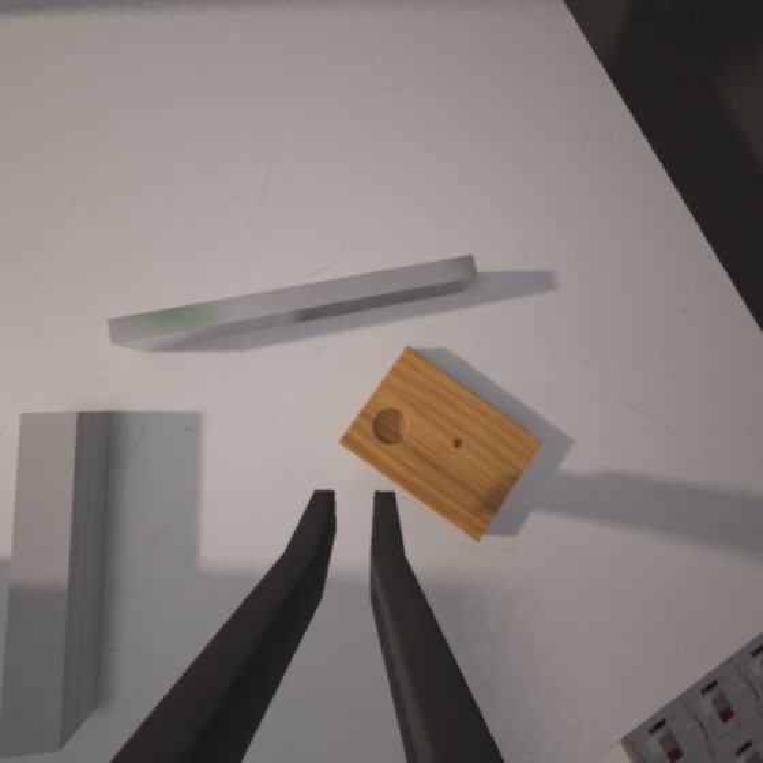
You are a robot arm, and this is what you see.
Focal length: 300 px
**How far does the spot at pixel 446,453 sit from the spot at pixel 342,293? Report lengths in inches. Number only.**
3.2

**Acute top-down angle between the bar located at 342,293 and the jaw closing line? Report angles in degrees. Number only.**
13

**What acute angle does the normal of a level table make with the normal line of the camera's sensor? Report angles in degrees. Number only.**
6

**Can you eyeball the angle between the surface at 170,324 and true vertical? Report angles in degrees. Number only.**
89

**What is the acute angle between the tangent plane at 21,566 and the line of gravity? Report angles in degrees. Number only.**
90

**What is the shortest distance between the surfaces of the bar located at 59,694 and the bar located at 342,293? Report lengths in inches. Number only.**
1.1

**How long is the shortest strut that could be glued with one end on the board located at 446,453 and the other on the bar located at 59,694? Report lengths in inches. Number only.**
3.9

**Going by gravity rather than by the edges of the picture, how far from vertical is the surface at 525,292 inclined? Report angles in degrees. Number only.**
90

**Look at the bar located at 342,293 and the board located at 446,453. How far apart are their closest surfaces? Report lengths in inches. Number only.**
0.9

